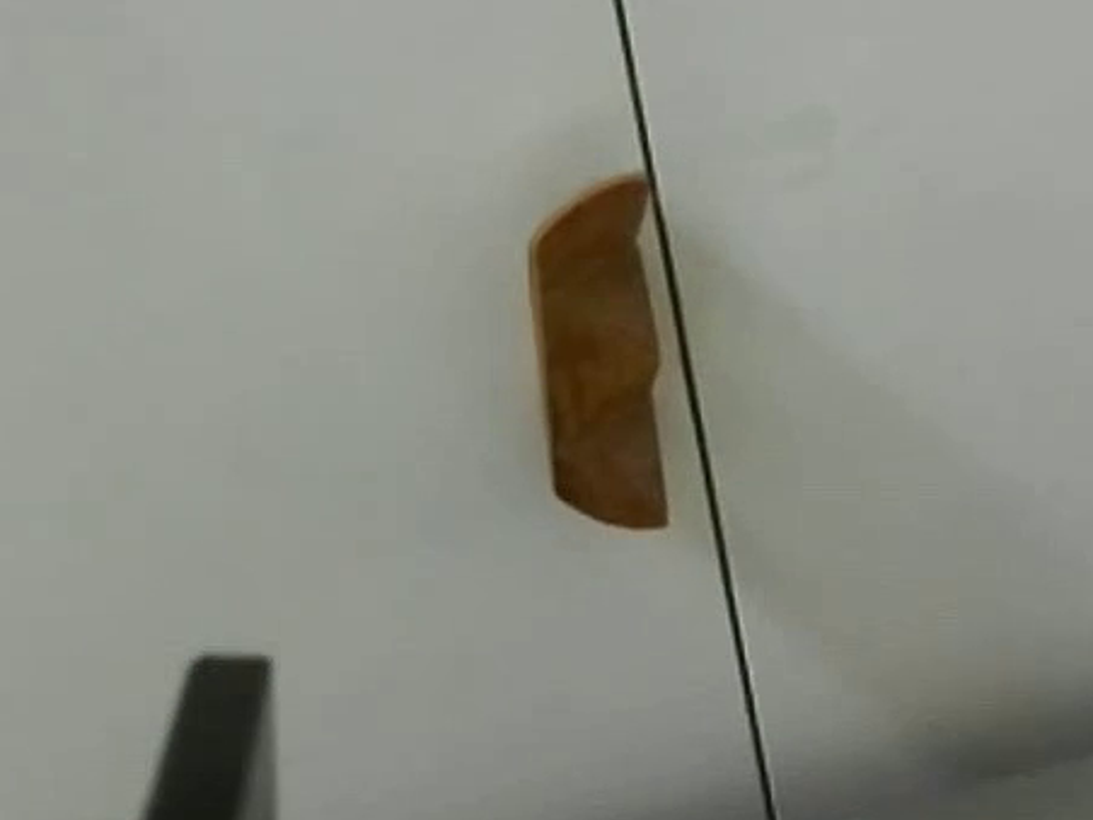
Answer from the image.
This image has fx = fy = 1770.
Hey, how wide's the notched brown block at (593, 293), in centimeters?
2.4 centimeters.
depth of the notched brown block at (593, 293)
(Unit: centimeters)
35.0 centimeters.
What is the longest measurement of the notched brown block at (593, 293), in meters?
0.067 meters.
